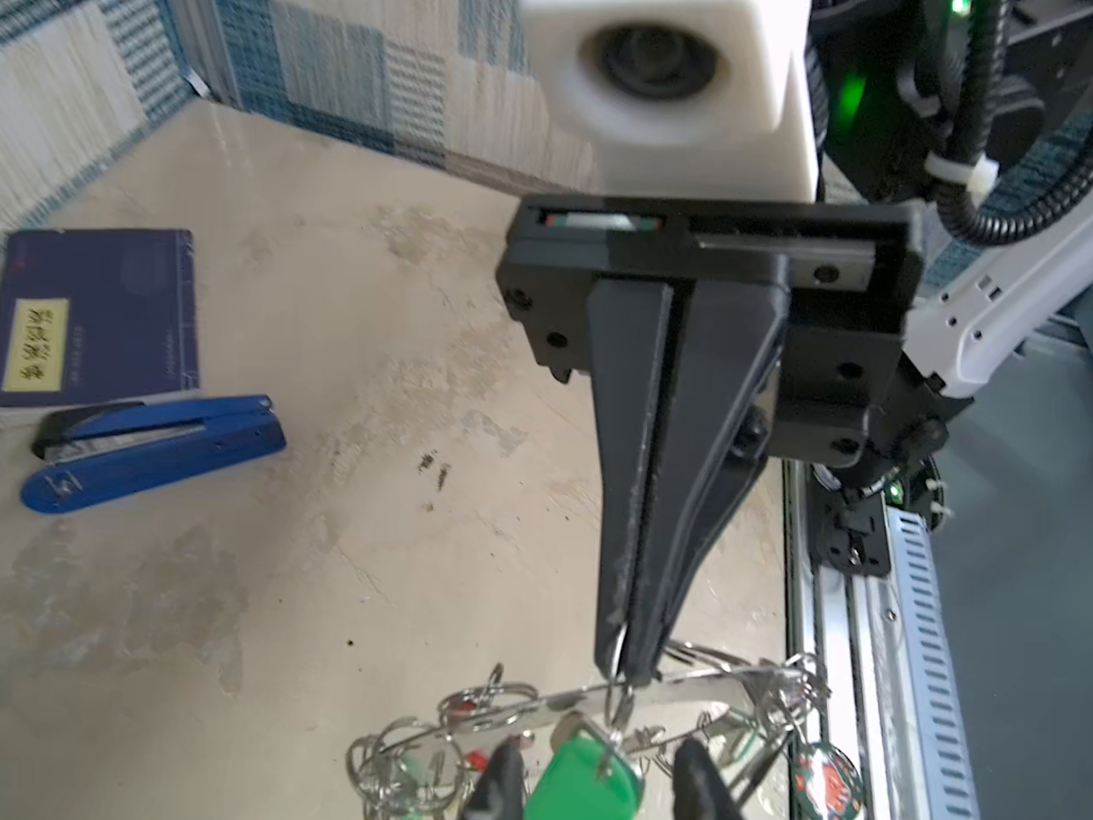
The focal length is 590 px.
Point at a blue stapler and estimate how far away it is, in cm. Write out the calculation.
Pixel: (117, 450)
Edges: (134, 402), (157, 485)
Apparent size = sqrt((157 - 134)^2 + (485 - 402)^2) = 86 px
Physical size: about 5.8 cm
Distance from the camera = focal length * physical size / apparent size = 590 * 5.8 / 86 = 39.8 cm
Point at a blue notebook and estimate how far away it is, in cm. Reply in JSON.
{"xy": [94, 322], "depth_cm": 47.7}
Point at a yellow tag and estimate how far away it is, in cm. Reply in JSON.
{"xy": [41, 315], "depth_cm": 46.7}
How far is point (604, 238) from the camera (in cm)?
14.7
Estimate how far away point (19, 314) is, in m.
0.461
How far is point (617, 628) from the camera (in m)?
0.121
